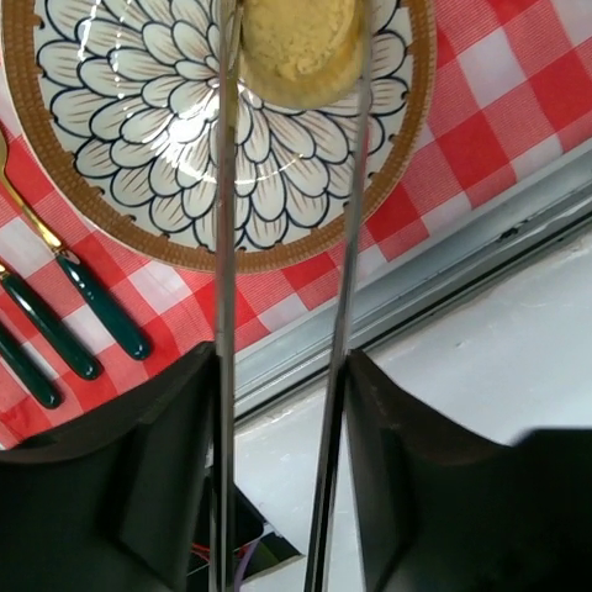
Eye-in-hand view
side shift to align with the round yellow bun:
Right by 0.3 inches.
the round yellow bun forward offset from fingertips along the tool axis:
5.5 inches.
